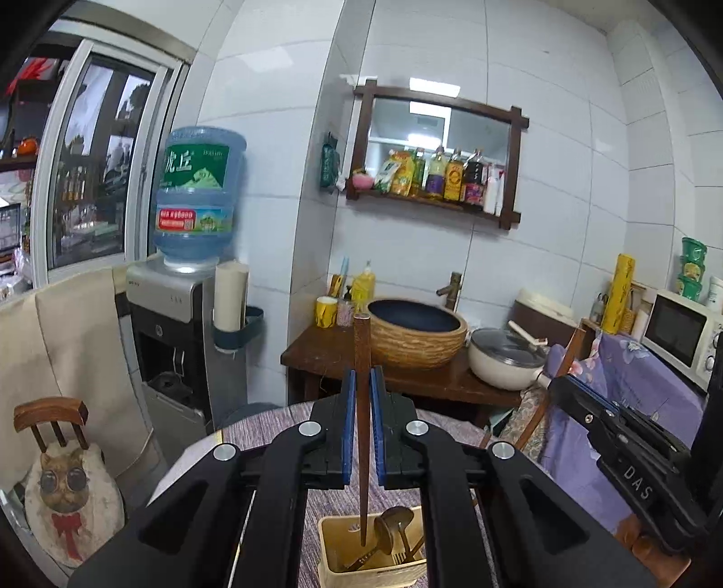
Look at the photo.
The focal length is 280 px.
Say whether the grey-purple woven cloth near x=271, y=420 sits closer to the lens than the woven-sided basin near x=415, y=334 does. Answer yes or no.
Yes.
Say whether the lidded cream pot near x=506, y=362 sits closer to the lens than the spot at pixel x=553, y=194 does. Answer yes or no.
Yes.
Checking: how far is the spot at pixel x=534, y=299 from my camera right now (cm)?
92.5cm.
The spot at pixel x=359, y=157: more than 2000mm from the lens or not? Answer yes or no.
No.
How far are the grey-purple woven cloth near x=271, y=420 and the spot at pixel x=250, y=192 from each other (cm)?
It's about 67.5cm.
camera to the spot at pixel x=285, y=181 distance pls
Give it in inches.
It's about 29.9in away.
